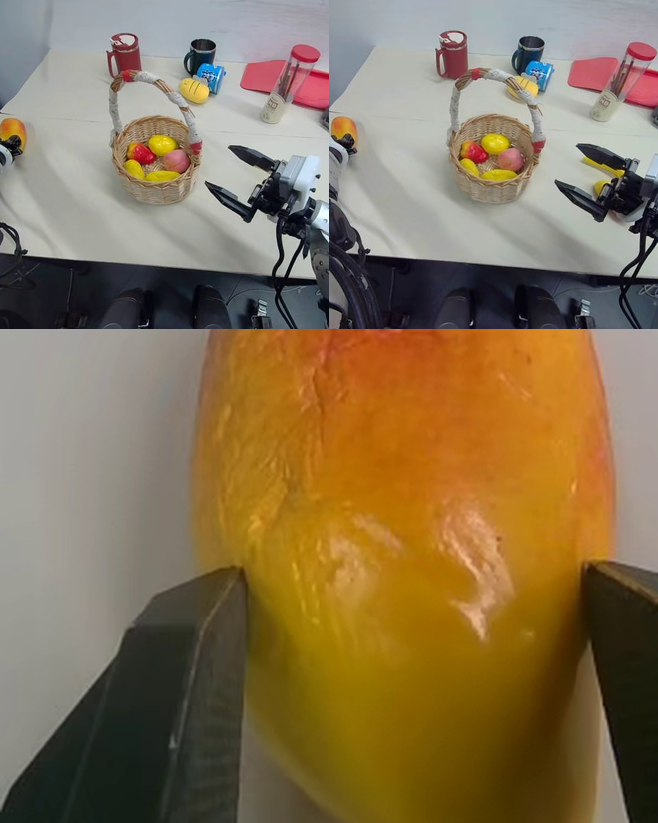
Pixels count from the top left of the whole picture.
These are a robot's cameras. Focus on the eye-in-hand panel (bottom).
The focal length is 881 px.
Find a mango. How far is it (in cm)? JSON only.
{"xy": [395, 494], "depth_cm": 9.0}
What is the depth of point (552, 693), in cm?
9.2
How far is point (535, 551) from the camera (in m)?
0.092
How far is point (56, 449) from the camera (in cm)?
16.4
